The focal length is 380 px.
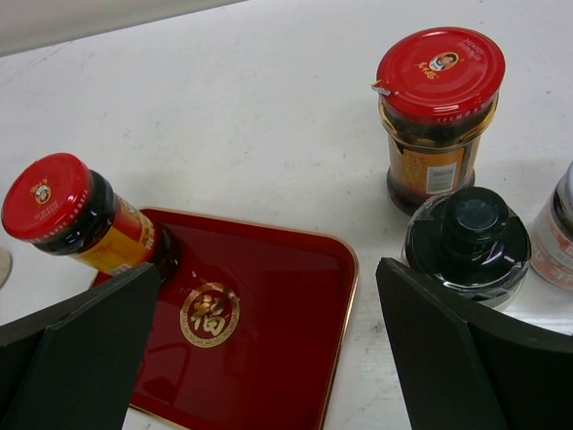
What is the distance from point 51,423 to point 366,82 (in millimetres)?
387

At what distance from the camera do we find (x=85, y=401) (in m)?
0.09

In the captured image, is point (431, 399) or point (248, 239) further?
point (248, 239)

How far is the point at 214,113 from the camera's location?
43.6 cm

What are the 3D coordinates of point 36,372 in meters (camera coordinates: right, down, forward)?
(-0.050, 0.032, 0.075)

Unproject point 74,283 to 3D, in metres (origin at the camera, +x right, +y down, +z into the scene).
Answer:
(-0.216, 0.069, 0.382)

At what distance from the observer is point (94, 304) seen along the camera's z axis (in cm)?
9.9

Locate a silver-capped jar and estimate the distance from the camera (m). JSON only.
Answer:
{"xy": [569, 226], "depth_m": 0.211}

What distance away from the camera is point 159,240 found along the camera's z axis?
0.33 m

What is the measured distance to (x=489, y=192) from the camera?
165 millimetres

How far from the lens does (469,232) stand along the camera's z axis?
16.0 cm

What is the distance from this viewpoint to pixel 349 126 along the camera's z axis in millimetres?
376

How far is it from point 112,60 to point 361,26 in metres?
0.35

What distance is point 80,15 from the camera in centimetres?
61.5

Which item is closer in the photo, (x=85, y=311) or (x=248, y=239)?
(x=85, y=311)

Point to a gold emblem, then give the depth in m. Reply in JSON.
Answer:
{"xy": [210, 314], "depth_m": 0.325}

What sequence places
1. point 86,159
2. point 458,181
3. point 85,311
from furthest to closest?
1. point 86,159
2. point 458,181
3. point 85,311

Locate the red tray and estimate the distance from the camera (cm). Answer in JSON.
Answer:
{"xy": [278, 371], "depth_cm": 28.8}

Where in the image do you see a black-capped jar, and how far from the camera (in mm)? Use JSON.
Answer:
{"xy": [469, 242], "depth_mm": 163}

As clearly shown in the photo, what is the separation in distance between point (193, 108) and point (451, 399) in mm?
428

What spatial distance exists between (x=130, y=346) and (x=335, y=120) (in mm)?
313
